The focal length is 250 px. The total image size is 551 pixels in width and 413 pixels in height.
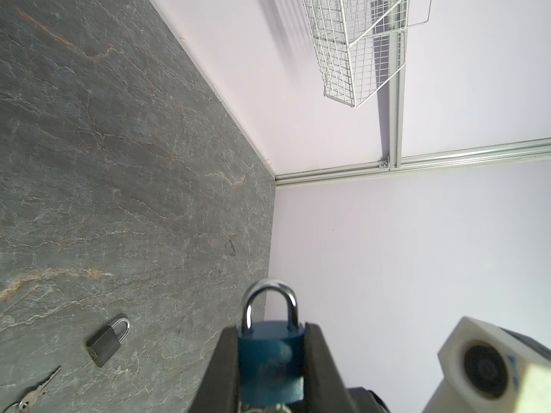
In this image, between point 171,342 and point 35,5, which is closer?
point 35,5

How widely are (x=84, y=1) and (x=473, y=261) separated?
3.001ft

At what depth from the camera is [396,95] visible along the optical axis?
1.853ft

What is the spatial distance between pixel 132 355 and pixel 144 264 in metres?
0.11

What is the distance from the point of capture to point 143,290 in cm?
36.7

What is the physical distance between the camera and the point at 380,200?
809mm

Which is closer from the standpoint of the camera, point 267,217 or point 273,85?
point 273,85

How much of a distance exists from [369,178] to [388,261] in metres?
0.26

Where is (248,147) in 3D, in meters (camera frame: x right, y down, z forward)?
(-0.076, -0.160, 0.724)

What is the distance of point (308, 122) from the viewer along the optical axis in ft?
2.31

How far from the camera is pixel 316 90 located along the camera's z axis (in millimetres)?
609

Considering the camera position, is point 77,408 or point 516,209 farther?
point 516,209

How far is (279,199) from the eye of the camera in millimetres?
905

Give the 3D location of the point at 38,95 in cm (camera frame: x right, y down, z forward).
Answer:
(-25.4, -11.1, 25.8)

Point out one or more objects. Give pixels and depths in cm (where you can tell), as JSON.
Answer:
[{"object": "silver shackle", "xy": [271, 300]}, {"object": "blue padlock", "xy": [268, 366], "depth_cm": 8.0}]

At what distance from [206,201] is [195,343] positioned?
0.813 ft

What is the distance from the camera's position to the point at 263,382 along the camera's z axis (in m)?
0.08

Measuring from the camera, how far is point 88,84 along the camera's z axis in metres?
0.31
